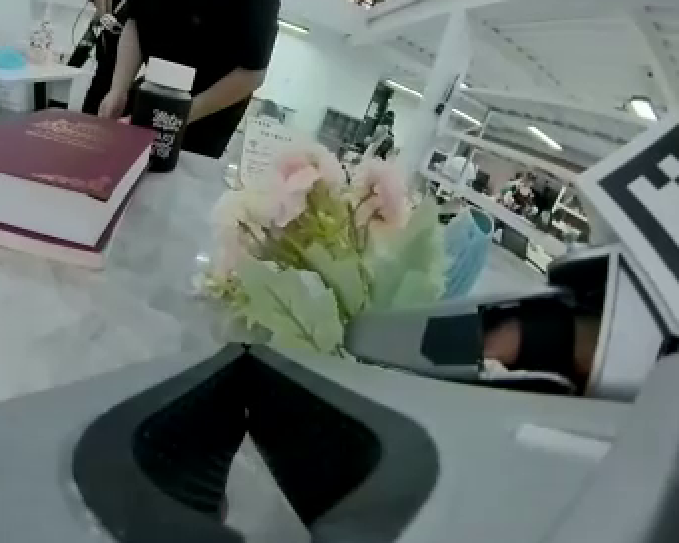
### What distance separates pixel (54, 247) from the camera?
About 15.0 cm

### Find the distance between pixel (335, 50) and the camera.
About 487.0 cm

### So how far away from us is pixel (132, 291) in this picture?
About 18.1 cm

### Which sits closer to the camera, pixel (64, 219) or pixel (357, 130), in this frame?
Pixel (64, 219)

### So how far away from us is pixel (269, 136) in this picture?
About 43.1 cm

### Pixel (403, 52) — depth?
About 476.1 cm

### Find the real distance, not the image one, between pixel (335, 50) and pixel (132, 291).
About 629.9 cm

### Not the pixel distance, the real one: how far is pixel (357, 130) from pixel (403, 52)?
About 182.5 cm

